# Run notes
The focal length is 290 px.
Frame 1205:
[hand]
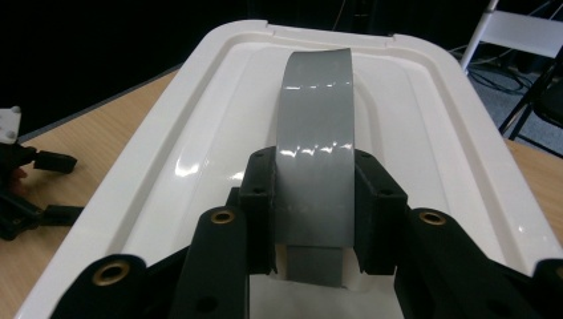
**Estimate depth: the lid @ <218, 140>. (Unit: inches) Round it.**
5 inches.

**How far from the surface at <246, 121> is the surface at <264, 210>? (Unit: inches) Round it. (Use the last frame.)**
3 inches.

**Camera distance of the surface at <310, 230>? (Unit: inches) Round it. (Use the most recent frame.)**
3 inches.

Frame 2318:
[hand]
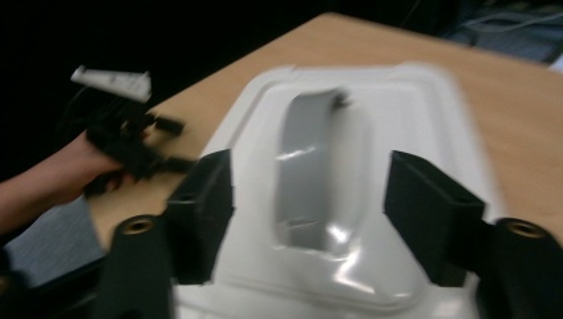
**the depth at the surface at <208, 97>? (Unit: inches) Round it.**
20 inches.

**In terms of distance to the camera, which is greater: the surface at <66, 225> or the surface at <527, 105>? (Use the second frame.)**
The surface at <66, 225>.

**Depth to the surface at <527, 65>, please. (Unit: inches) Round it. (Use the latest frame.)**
17 inches.

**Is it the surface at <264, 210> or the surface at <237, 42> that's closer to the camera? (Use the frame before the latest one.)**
The surface at <264, 210>.

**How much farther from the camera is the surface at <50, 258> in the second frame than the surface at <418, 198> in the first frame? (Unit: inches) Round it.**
38 inches.

